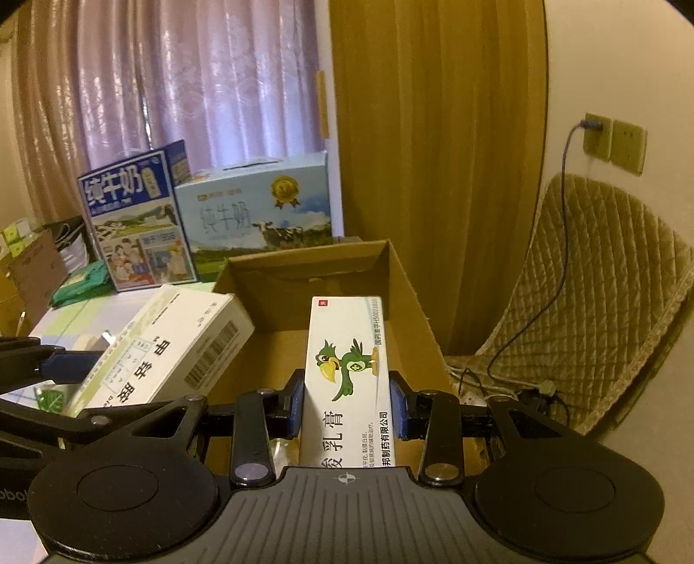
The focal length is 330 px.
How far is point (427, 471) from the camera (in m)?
0.06
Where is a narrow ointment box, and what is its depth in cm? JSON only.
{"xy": [348, 420], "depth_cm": 11.7}
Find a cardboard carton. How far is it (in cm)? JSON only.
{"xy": [276, 286], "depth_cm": 42.5}
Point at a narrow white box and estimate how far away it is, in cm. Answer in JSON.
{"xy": [179, 343], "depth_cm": 13.4}
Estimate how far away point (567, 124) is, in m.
0.52
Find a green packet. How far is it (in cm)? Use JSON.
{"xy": [87, 283], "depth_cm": 56.8}
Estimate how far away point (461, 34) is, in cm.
47.1
